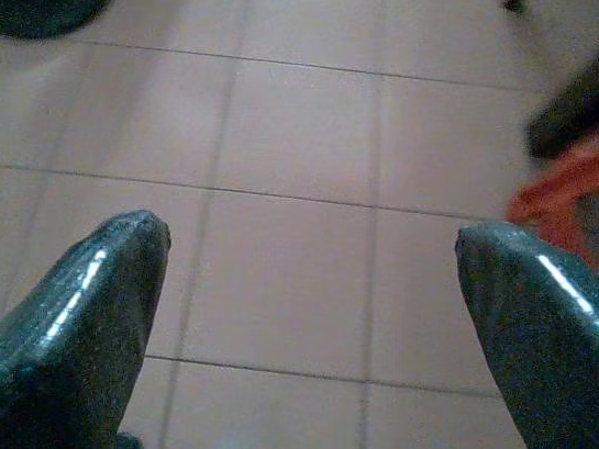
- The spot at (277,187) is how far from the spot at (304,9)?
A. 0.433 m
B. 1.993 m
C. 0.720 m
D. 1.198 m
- A
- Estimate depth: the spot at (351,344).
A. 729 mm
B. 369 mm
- A
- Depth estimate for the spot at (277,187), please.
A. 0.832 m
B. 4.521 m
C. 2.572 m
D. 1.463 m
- A
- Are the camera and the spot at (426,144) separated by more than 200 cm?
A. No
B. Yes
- A
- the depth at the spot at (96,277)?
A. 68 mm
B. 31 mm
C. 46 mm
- A
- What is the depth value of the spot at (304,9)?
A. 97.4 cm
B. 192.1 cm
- A
